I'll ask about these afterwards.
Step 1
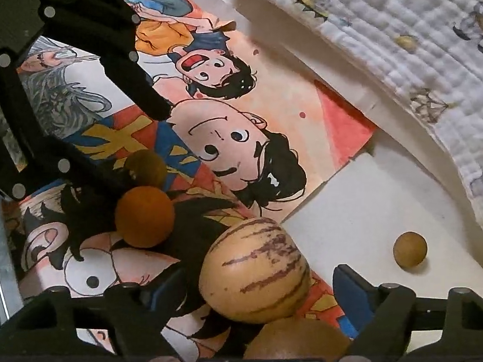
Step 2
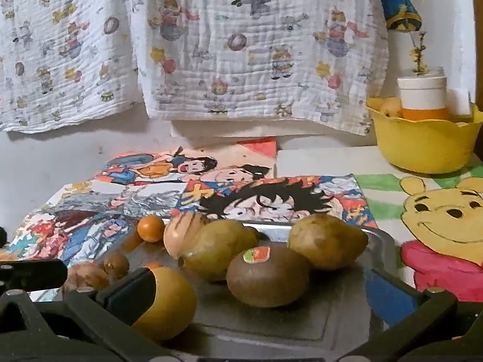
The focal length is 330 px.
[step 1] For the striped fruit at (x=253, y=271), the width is 5.1 centimeters.
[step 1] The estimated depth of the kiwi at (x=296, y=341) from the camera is 13.0 centimeters.
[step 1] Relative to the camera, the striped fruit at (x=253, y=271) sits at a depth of 14.1 centimeters.
